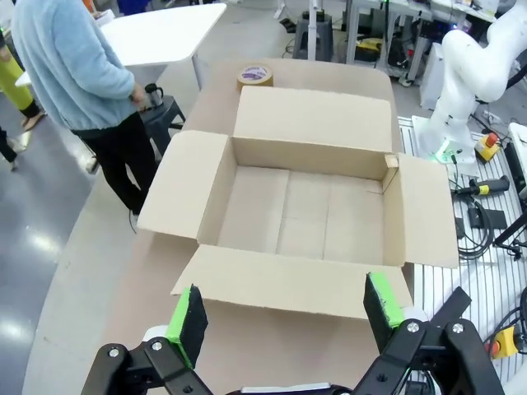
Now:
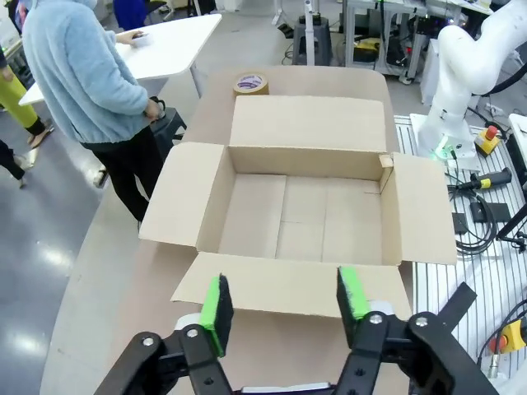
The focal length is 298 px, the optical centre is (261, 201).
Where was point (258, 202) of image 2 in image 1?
[259, 196]
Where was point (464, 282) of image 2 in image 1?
[459, 286]
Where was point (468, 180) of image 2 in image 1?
[467, 186]
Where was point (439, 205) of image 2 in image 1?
[442, 208]
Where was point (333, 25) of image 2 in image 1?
[335, 22]
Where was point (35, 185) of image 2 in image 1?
[27, 169]
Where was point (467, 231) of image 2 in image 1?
[464, 236]
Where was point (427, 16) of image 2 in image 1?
[431, 20]
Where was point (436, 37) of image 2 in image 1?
[439, 41]
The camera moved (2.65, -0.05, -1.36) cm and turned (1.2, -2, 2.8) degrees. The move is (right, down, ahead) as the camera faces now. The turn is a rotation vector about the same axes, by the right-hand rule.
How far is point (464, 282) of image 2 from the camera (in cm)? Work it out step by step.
Same point in image 1: (459, 286)
Lens distortion: too large to triangulate
Depth by eye ≈ 62.3 cm
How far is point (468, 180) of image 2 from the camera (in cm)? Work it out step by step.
Same point in image 1: (467, 186)
Lens distortion: too large to triangulate
Depth by eye ≈ 78.8 cm
